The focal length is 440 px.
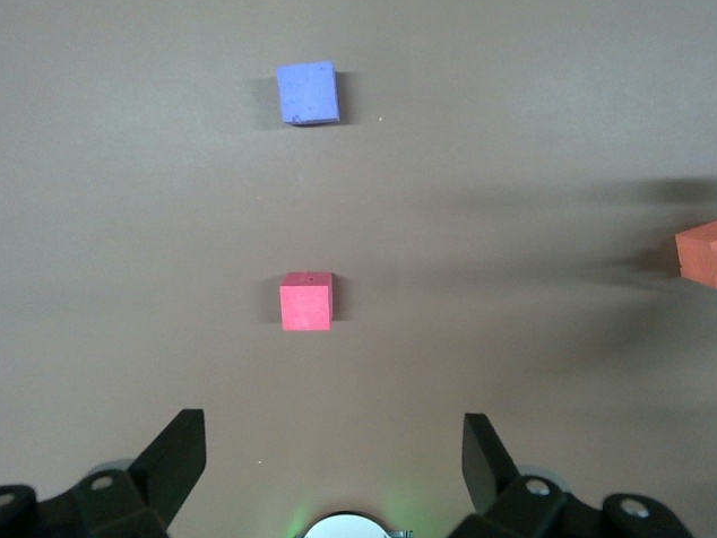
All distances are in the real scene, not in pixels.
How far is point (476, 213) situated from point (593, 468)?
0.448 metres

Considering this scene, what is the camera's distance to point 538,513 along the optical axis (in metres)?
0.095

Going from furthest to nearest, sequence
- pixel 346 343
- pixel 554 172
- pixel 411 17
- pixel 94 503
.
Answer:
pixel 346 343 → pixel 554 172 → pixel 411 17 → pixel 94 503

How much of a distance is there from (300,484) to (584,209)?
0.578m

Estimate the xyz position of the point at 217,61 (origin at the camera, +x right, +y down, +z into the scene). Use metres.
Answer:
(-0.168, -0.249, 0.525)

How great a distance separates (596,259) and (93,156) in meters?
0.669

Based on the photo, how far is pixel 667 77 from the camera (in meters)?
0.523

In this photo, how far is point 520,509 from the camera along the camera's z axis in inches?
3.80

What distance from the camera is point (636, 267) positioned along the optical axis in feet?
1.918

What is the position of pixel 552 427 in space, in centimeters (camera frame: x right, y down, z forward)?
(29.2, 23.9, 65.0)

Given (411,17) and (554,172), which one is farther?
(554,172)

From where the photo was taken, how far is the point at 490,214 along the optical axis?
0.569m

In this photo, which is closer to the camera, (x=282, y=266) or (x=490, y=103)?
(x=490, y=103)

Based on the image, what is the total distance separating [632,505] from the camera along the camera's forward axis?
0.309 ft

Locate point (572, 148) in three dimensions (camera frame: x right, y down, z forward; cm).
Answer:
(26.9, -15.1, 54.6)

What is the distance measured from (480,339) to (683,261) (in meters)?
0.288

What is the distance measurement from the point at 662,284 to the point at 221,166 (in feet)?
2.000

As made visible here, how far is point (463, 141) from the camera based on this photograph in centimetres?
54.6

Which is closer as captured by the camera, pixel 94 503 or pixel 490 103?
pixel 94 503

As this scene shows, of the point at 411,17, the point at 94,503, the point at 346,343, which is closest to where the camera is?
the point at 94,503

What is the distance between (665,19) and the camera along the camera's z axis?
19.99 inches

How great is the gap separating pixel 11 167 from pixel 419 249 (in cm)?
53.4

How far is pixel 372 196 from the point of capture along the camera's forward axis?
0.565m
